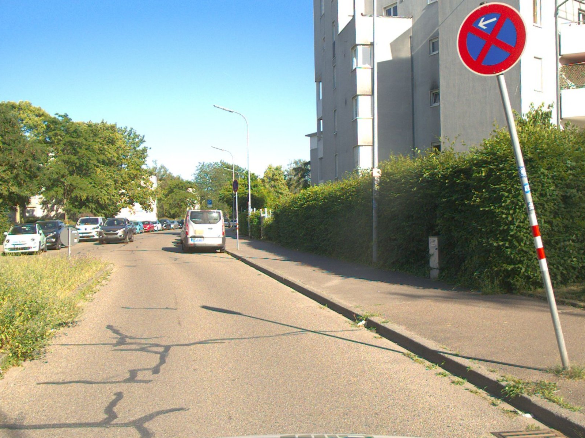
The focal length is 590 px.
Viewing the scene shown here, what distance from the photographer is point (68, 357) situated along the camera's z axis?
6.70m

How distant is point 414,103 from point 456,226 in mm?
22909

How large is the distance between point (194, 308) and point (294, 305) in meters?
1.74

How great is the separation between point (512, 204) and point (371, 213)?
6877mm

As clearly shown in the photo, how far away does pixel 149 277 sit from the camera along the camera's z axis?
51.9 ft

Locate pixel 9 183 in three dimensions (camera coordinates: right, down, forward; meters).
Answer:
(-17.87, -2.14, 37.36)

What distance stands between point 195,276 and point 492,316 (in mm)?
9748

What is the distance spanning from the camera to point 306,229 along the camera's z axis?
2408cm

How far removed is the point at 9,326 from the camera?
6293 millimetres

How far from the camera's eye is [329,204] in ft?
69.0

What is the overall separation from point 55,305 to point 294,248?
19.1 metres

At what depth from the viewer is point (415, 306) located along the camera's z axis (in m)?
9.11

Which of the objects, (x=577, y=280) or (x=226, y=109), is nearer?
(x=577, y=280)

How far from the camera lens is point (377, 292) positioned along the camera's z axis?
1092cm

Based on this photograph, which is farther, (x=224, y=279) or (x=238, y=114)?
(x=238, y=114)

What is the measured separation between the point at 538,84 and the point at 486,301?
19780 mm

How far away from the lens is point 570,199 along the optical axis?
9409 mm

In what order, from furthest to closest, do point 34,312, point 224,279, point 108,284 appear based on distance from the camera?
point 224,279 > point 108,284 > point 34,312

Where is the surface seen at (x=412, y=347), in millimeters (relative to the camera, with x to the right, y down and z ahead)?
(1422, 1454, 6994)

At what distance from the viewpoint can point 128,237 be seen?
39300mm

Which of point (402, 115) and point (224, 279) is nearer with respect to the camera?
point (224, 279)

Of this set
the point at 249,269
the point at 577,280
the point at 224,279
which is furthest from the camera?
the point at 249,269

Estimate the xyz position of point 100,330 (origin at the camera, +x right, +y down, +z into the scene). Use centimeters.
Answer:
(-270, 149, 834)
